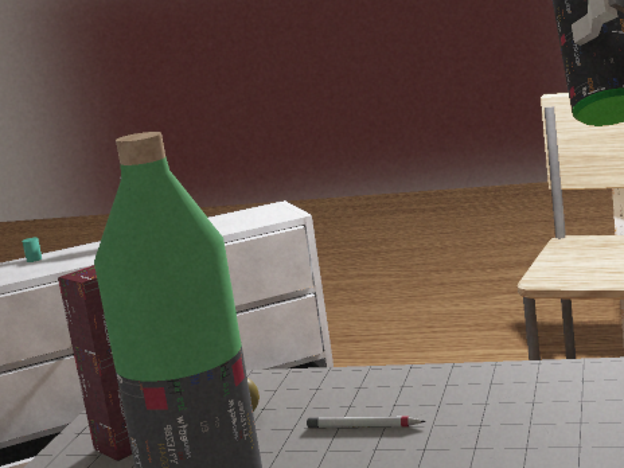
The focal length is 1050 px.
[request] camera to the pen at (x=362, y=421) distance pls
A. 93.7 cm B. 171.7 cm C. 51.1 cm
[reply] A
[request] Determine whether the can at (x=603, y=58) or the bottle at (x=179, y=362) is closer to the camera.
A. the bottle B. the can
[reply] A
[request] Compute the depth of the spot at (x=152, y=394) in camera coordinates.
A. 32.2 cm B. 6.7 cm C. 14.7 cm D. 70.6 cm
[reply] D
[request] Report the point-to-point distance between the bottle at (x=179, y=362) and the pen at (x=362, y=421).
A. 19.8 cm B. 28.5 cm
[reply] B
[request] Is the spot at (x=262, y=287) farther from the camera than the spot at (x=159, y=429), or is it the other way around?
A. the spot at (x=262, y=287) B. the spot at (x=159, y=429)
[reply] A
